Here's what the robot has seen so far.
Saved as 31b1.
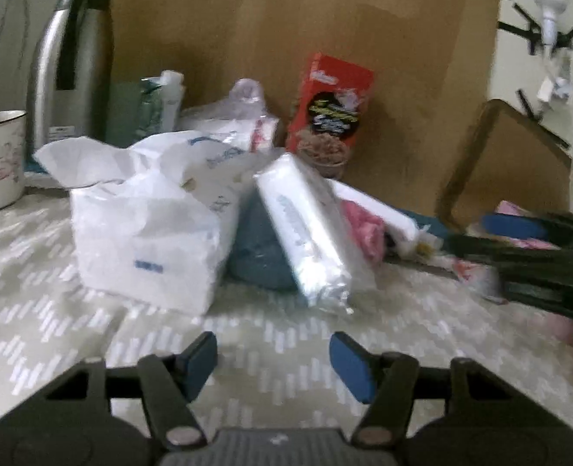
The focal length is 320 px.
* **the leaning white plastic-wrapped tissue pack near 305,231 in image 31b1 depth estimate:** 17.6 cm.
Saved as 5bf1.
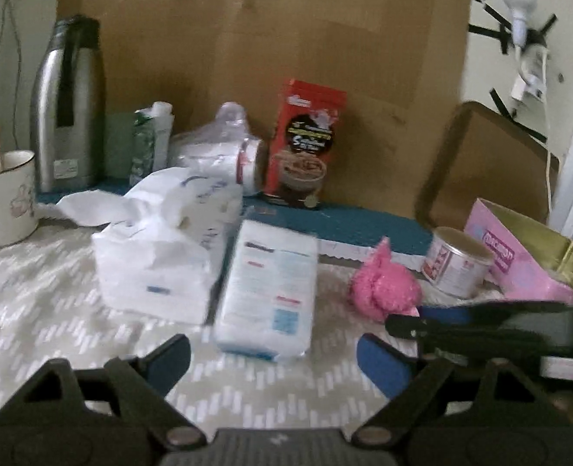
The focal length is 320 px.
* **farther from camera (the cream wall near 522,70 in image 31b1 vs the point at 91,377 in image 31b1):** The cream wall near 522,70 in image 31b1.
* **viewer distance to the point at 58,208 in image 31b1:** 22.9 cm.
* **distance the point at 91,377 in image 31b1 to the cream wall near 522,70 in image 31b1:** 72.1 cm.
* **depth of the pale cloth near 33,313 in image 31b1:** 13.1 cm.
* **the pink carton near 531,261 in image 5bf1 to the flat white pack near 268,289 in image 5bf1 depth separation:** 10.7 cm.
